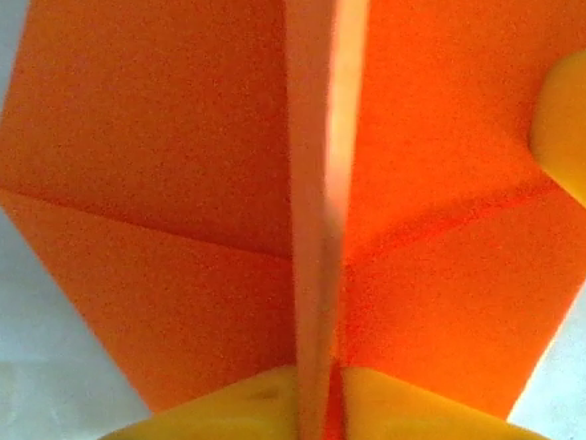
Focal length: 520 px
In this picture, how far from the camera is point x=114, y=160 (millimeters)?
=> 87 mm.
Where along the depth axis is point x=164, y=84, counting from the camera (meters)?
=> 0.085 m.
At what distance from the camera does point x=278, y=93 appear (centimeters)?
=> 8.7 cm.
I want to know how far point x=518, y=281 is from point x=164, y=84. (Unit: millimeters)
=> 77 mm.
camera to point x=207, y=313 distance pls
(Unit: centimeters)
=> 9.6 cm.
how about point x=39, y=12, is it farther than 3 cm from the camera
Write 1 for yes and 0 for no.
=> 1
